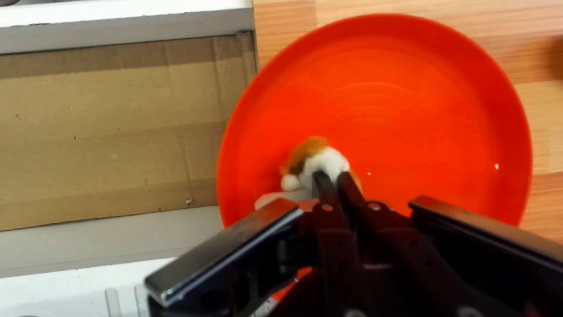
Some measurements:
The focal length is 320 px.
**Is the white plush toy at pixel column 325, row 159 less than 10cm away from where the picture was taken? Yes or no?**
No

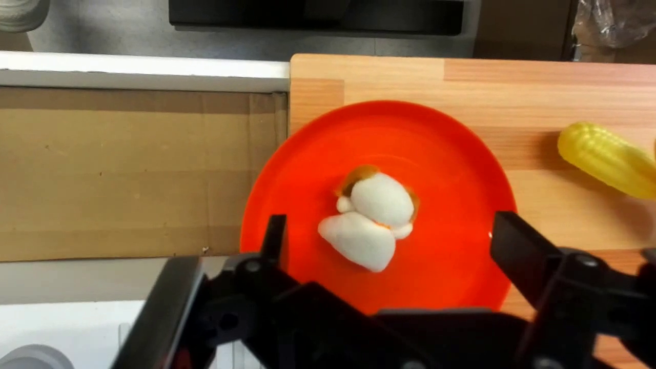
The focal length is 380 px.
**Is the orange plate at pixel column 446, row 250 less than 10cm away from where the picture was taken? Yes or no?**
No

